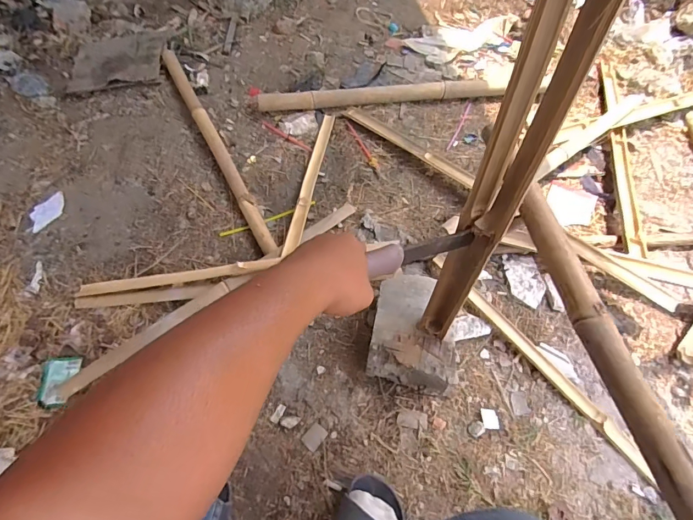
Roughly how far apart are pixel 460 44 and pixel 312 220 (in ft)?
2.796

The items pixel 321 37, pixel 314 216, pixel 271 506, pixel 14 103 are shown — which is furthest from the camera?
pixel 321 37

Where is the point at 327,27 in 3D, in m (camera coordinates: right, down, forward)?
(-0.060, -0.755, 1.349)

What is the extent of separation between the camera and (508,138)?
43.4 cm

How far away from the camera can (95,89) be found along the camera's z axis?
3.822ft

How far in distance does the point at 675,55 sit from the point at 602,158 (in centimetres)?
57.4

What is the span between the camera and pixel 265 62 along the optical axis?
1259 mm

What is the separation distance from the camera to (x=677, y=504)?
38.3 centimetres

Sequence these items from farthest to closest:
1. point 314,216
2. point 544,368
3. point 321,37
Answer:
point 321,37, point 314,216, point 544,368

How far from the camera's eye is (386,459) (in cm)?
72.5

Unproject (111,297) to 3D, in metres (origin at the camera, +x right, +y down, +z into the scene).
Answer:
(-0.494, 0.079, 0.875)

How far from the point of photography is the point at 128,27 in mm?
1369

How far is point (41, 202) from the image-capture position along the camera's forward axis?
0.967 meters

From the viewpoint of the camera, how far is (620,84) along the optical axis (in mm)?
1279

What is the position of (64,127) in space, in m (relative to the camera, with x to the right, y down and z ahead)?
(-0.734, -0.346, 1.083)

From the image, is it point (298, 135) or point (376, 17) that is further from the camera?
point (376, 17)

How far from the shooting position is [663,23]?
4.562 ft

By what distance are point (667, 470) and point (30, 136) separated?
1.398 meters

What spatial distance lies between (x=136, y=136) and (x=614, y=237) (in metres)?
1.201

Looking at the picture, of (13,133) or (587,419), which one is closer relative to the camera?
(587,419)

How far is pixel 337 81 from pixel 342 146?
26.0 cm

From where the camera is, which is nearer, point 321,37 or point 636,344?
point 636,344

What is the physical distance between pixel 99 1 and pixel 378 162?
1173 mm
